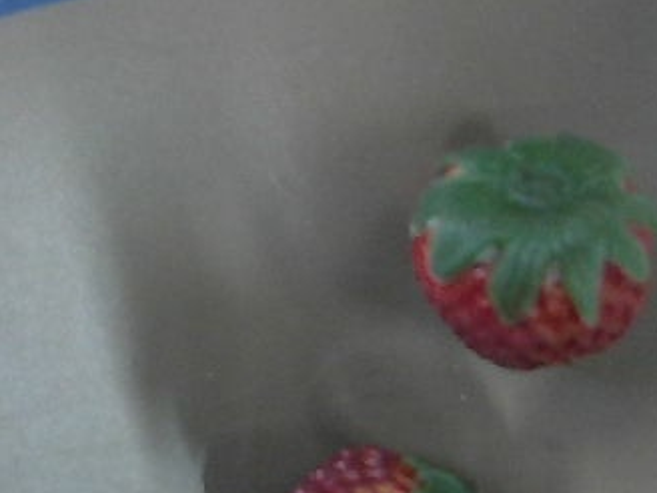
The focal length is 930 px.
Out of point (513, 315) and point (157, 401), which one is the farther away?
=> point (157, 401)
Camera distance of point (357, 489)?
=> approx. 14.3 centimetres
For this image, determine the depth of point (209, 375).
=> approx. 14.8 centimetres
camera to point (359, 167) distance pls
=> approx. 14.0 centimetres
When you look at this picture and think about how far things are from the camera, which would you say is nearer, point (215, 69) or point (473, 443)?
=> point (215, 69)
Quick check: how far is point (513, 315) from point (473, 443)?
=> approx. 4.5 centimetres
